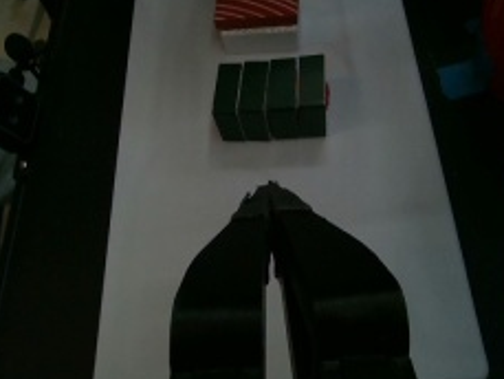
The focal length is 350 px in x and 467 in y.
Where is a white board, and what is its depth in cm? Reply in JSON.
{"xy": [377, 175], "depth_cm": 27.2}
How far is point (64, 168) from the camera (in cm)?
33.8
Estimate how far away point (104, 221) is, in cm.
30.7
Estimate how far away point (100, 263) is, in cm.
29.3
